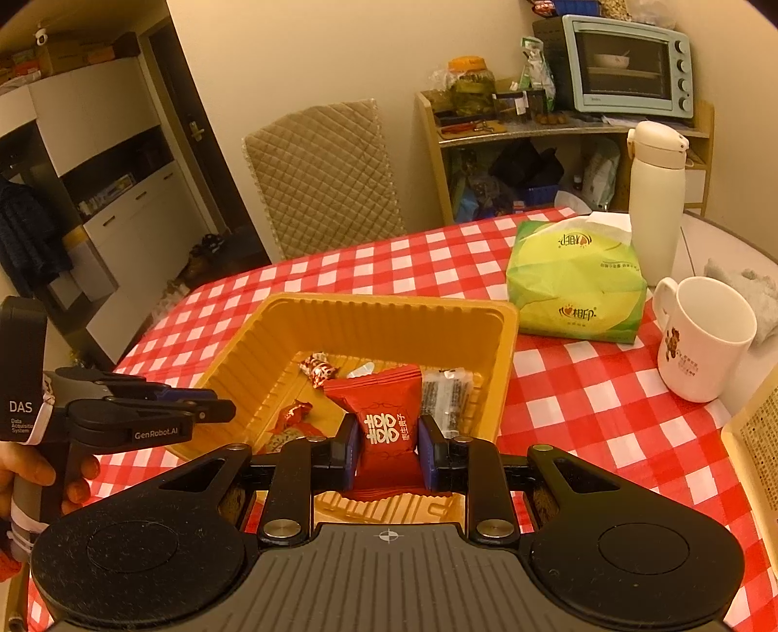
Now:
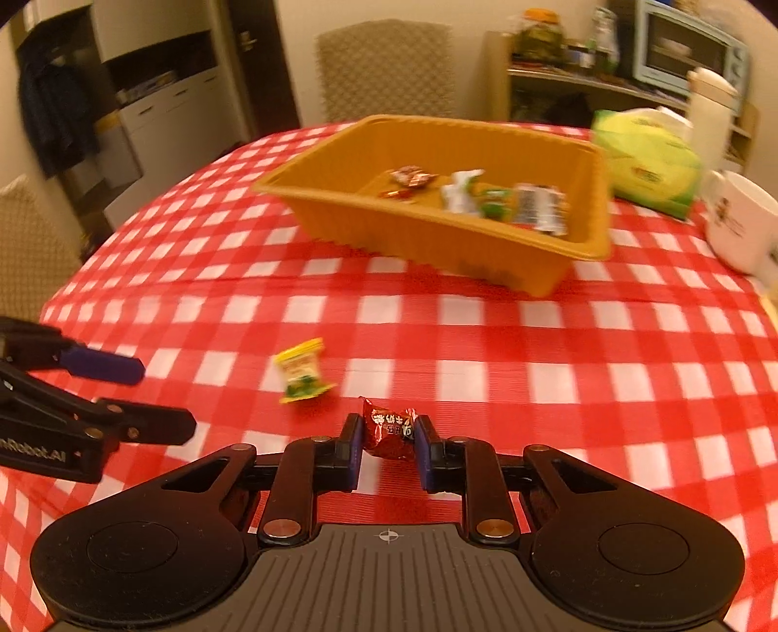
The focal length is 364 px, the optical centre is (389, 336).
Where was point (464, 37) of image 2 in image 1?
[394, 105]
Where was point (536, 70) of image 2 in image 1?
[467, 134]
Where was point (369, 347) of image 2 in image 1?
hidden
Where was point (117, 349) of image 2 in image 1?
hidden
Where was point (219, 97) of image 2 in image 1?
[180, 194]
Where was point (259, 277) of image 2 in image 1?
hidden
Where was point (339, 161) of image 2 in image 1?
[240, 371]
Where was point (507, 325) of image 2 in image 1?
hidden
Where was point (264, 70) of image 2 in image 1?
[219, 158]
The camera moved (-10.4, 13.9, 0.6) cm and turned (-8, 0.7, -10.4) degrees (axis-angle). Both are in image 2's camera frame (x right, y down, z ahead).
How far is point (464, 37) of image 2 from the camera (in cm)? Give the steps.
Match in image 1: (394, 105)
Lens distortion: too large to triangulate
Estimated depth ≈ 92.3 cm
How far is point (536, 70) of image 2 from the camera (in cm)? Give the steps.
Match in image 1: (467, 134)
Lens distortion: too large to triangulate
Estimated depth ≈ 70.3 cm
